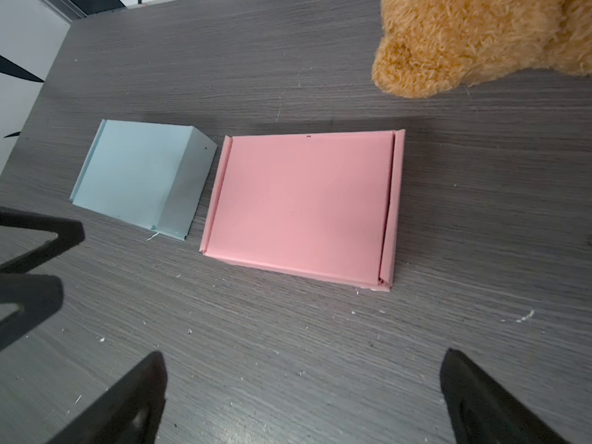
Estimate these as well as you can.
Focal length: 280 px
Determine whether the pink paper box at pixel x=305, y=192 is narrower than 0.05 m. nope
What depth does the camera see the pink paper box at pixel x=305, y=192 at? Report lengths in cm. 21.4 cm
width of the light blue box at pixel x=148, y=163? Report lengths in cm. 10.2 cm
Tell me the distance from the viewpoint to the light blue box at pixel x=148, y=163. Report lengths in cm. 29.4 cm
